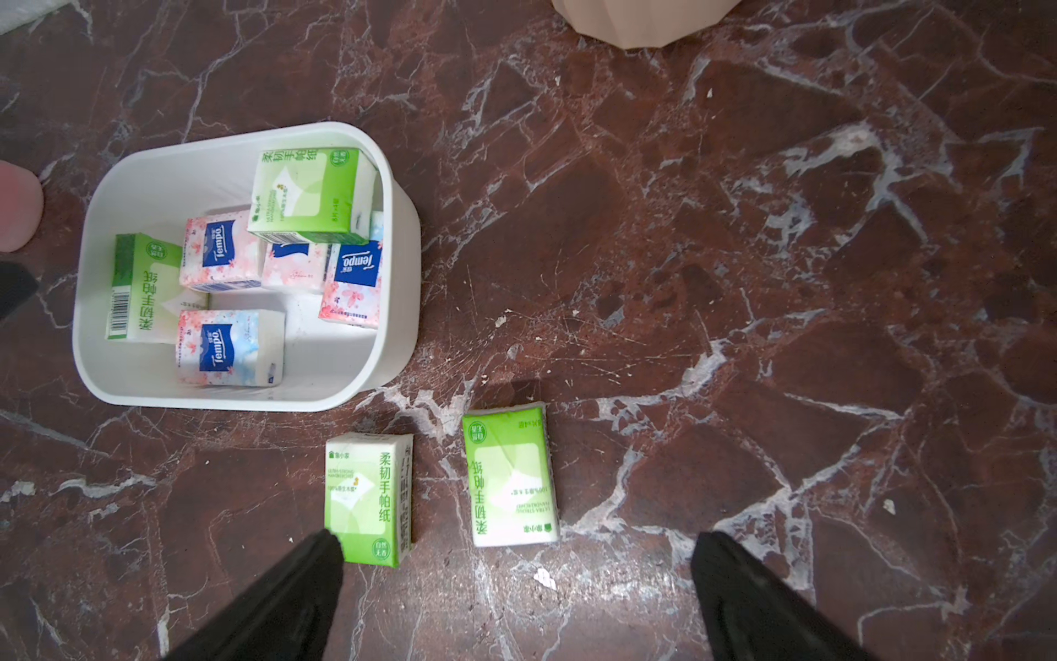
Turning the image 90 degrees counterclockwise, in which half would the white storage box near <170, 184> land, top or bottom?
Bottom.
If you covered the right half of this photo with your hand, would most of the white storage box near <170, 184> still be visible?
Yes.
